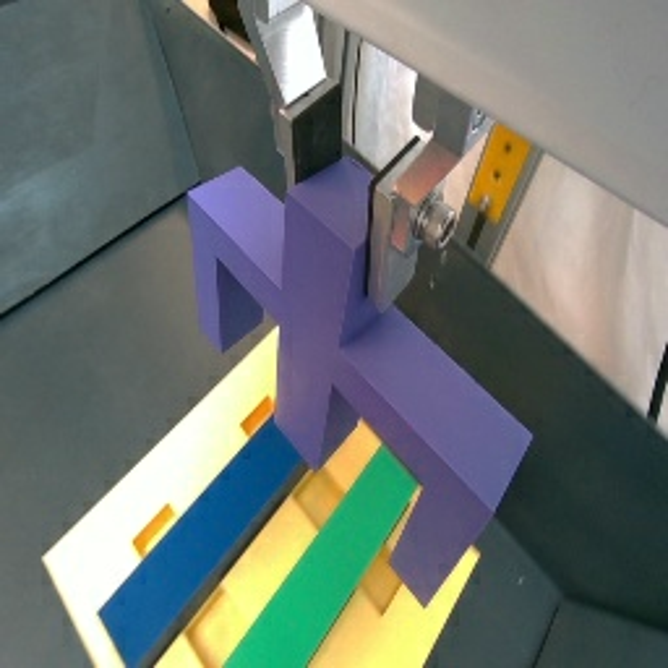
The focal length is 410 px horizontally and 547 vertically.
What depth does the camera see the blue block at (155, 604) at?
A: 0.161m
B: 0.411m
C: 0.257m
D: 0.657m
C
